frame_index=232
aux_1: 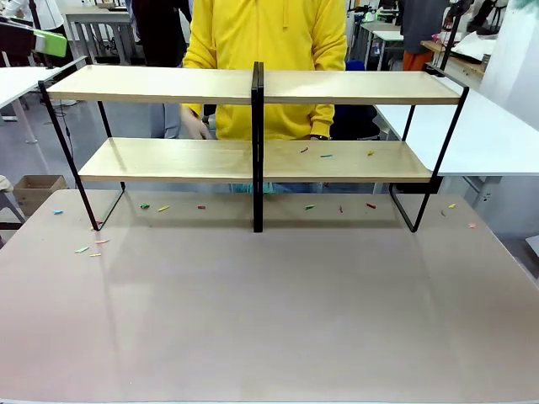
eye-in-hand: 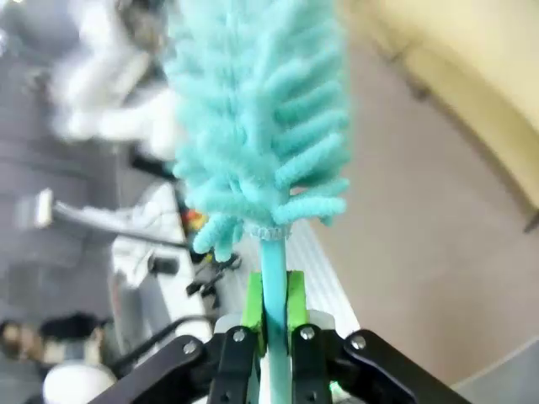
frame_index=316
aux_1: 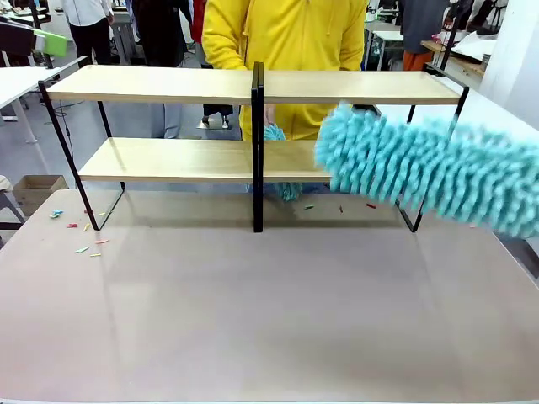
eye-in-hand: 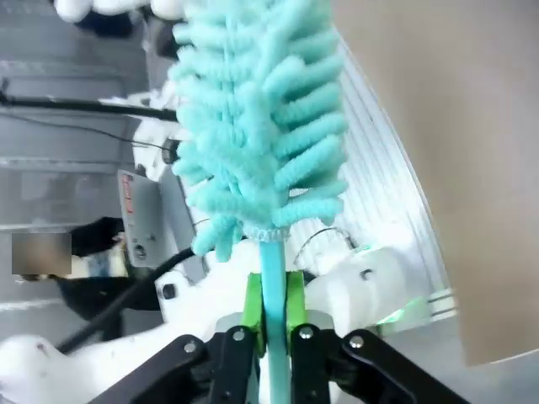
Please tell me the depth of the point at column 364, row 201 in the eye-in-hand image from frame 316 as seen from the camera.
650 mm

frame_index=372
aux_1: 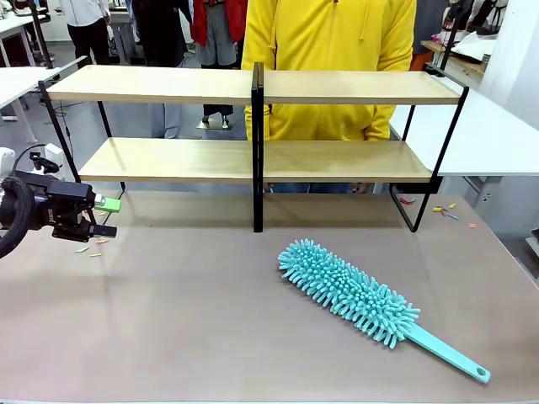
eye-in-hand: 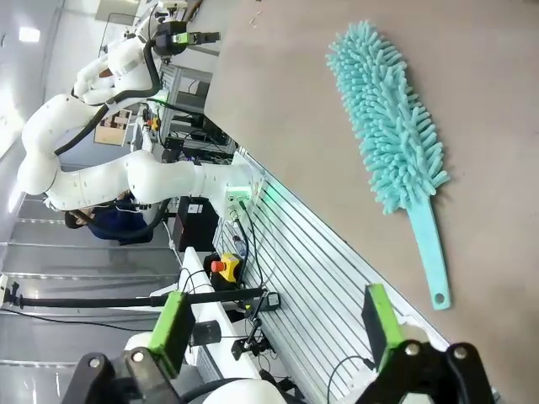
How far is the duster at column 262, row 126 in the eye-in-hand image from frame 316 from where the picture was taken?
98 mm

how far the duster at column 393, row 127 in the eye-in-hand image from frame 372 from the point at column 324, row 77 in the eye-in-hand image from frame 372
215 mm

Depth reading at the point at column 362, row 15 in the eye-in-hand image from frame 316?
479 mm

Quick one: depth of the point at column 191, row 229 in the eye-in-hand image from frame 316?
948 mm

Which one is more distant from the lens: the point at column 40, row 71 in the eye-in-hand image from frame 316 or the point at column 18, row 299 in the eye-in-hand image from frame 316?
The point at column 40, row 71 in the eye-in-hand image from frame 316

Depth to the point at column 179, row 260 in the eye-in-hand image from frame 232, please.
1118 mm

